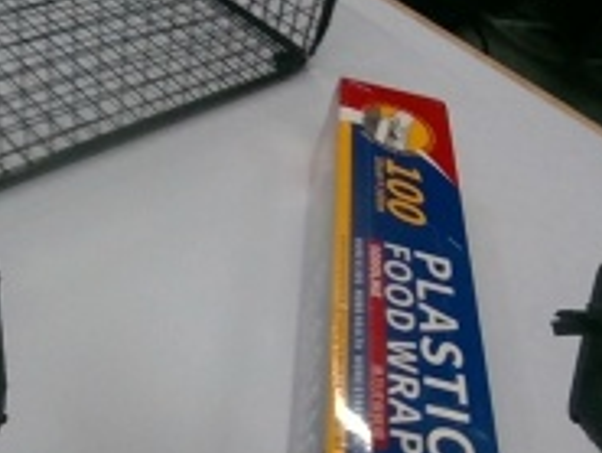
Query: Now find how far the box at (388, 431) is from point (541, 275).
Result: 177mm or so.
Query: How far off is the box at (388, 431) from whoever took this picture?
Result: 207mm from the camera.
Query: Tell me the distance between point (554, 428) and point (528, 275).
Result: About 85mm, straight-line.
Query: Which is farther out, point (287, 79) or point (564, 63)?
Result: Point (564, 63) is further.
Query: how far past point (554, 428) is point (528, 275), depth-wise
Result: It's 63mm farther away.
